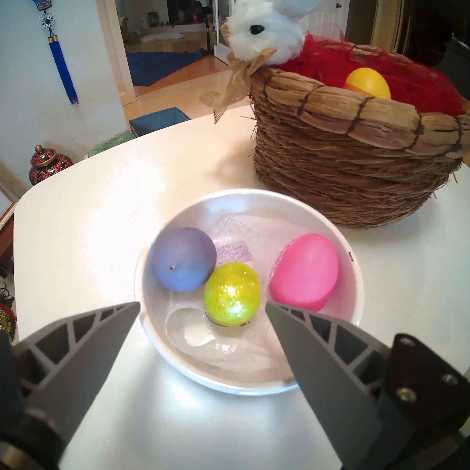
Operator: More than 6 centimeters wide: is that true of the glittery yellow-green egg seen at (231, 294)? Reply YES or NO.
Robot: NO
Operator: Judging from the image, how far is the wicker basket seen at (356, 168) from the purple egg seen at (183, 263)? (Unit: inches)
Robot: 5.6
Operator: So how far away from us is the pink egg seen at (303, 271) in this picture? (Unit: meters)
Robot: 0.137
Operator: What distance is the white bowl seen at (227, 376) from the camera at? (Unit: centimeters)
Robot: 11.1
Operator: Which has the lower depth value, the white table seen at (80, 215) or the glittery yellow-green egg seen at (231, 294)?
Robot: glittery yellow-green egg
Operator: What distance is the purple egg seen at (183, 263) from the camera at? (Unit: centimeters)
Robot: 14.0
